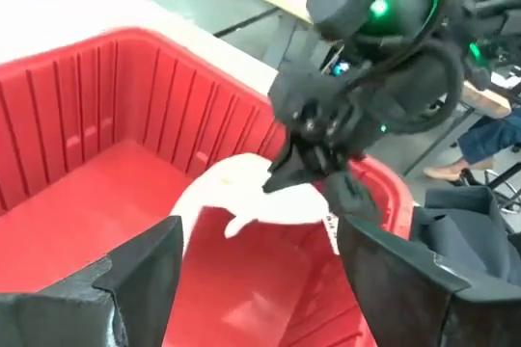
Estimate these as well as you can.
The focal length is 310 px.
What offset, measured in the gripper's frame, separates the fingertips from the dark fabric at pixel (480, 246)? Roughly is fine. Go 310 mm right, 165 mm down and 248 mm forward.
